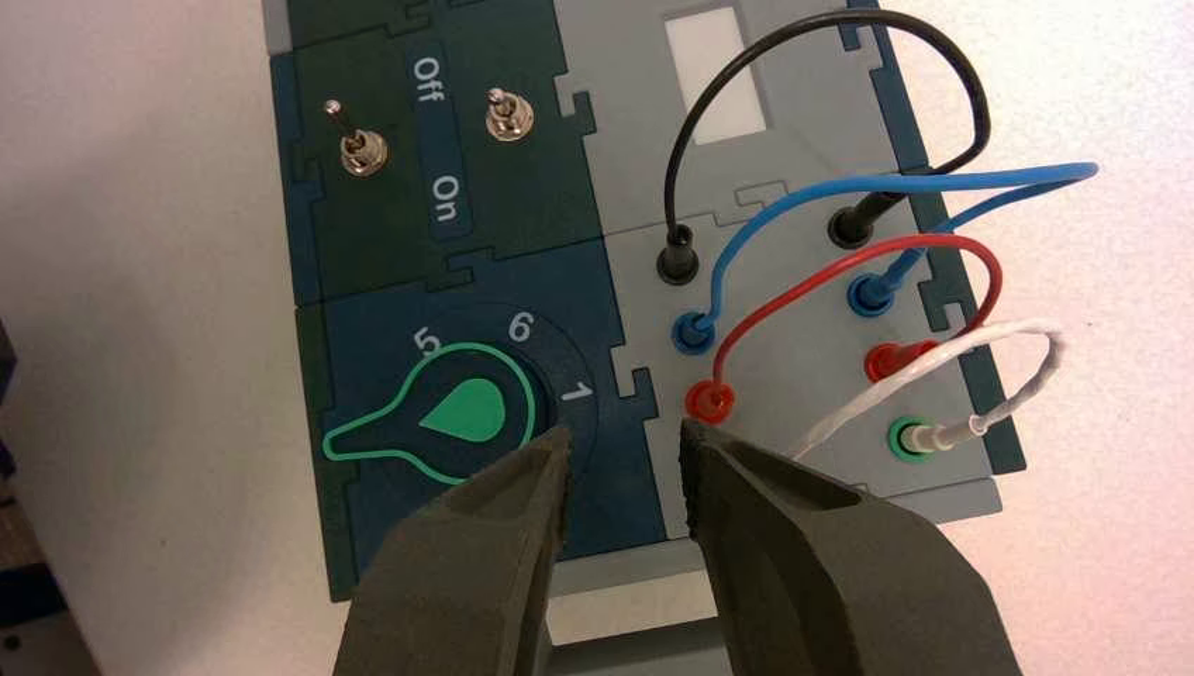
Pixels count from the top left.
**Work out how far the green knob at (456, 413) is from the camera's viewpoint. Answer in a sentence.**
The z-distance from the camera to the green knob at (456, 413) is 17.5 centimetres.

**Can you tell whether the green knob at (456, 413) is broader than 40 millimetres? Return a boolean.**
false

